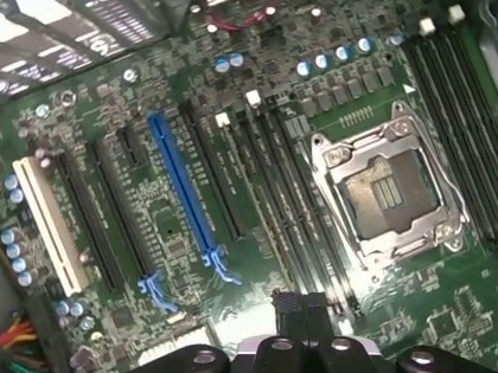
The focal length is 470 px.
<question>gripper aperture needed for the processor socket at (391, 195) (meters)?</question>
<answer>0.076m</answer>
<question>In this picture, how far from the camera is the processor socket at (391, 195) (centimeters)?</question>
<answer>30.0cm</answer>
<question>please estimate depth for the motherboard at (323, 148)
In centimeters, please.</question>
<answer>29.8cm</answer>
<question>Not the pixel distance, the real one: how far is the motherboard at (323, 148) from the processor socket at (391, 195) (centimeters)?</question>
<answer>5.4cm</answer>
